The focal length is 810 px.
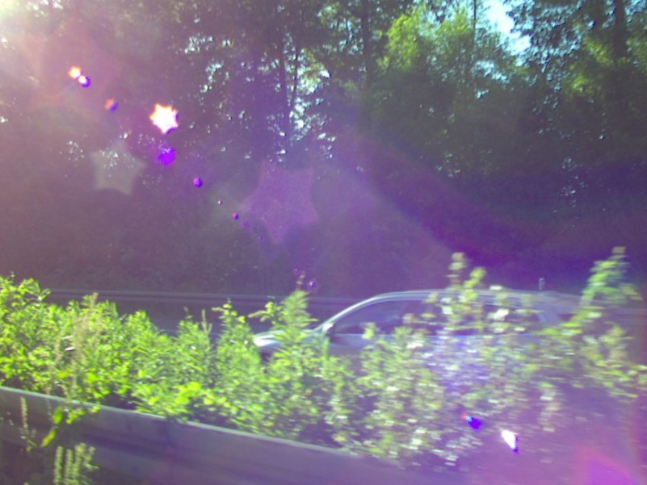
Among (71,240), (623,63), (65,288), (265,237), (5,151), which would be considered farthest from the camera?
(5,151)

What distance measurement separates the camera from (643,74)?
1847 centimetres

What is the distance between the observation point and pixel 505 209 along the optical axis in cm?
2064

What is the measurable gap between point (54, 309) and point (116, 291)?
22449 millimetres

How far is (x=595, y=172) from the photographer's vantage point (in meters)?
18.7

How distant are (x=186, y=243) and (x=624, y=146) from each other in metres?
15.2

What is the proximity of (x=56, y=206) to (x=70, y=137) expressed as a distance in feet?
9.39

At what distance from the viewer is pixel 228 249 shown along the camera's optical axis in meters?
26.2

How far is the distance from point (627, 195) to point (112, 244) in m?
20.0

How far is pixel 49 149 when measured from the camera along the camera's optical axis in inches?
1398

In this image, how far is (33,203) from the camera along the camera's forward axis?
3489cm

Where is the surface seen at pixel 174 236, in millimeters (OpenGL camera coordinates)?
(-5378, 202, -28444)

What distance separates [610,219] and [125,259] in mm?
18370

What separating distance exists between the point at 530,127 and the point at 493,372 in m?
17.5

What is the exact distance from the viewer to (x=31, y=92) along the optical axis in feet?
122

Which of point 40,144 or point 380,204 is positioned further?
point 40,144

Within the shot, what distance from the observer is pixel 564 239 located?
19157 mm

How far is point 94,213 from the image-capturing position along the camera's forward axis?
108 ft

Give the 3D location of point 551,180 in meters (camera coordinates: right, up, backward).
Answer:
(5.75, 1.54, -20.95)

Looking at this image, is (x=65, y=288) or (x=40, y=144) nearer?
(x=65, y=288)

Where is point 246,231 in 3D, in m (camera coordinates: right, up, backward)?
(-2.52, 0.36, -26.01)

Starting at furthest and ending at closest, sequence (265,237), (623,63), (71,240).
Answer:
(71,240), (265,237), (623,63)

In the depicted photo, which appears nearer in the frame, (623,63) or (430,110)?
(623,63)
